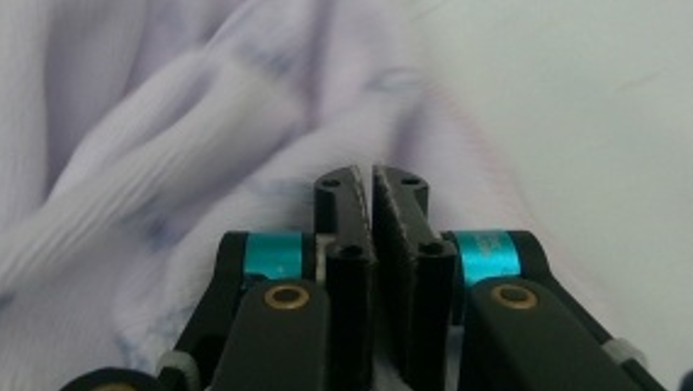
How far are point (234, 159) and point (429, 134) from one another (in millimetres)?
49

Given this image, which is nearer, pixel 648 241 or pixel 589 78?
pixel 648 241

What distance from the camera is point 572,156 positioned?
13.5cm

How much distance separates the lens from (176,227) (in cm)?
12.9

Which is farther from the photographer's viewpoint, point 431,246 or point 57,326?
point 57,326

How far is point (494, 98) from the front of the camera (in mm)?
146

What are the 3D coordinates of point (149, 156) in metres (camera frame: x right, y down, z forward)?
(-0.048, -0.009, 0.125)

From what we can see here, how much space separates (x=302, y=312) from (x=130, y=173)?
7.3cm

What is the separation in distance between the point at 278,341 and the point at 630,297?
89 mm

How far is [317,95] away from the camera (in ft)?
0.507

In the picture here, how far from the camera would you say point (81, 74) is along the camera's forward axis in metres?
0.159

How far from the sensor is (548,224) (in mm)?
128

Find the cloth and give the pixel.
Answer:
(98, 122)

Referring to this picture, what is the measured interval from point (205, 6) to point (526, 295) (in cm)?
14.5

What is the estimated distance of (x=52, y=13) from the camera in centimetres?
15.4

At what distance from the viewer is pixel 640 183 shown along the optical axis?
0.129 metres

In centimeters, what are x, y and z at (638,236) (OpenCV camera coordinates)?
(6.6, 0.9, 12.4)

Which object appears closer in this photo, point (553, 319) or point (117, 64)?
point (553, 319)
